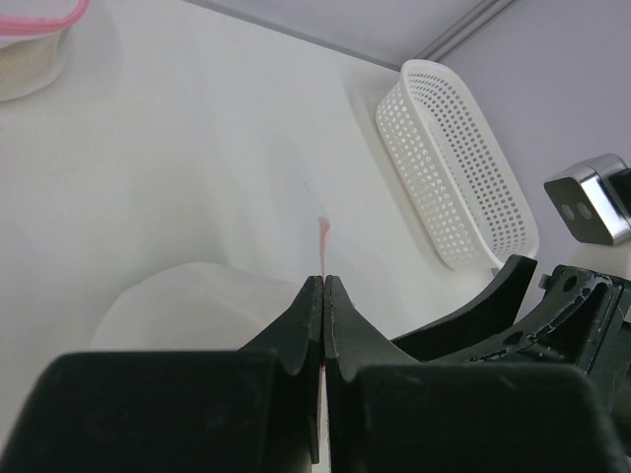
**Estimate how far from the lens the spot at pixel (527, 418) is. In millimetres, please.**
30 millimetres

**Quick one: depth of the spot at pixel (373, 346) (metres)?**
0.081 metres

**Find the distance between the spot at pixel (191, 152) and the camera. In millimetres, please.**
380 millimetres

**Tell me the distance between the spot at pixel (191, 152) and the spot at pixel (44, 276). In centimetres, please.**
17.2 centimetres

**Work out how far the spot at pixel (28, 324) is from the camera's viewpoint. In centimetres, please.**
25.2 centimetres

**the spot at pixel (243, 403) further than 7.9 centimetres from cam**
No

